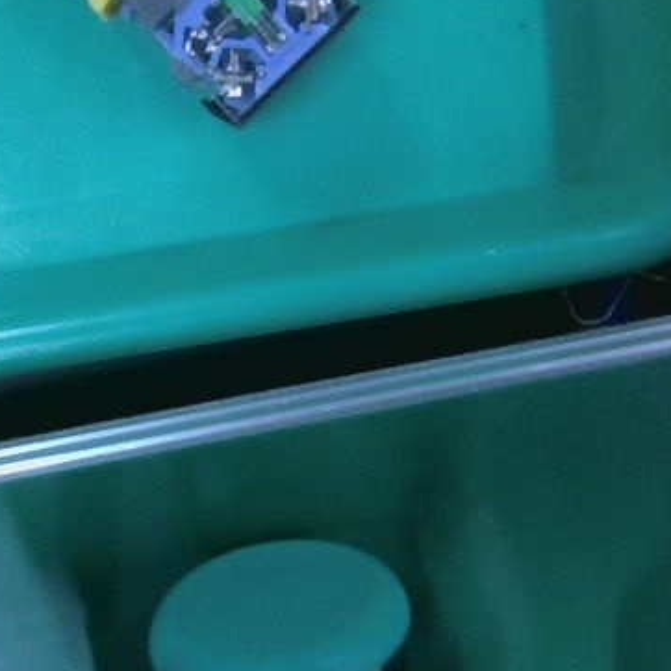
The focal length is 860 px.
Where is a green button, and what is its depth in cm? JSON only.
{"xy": [273, 627], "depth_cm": 13.1}
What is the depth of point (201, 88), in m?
0.172
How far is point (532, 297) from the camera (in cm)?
20.3
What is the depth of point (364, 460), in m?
0.142
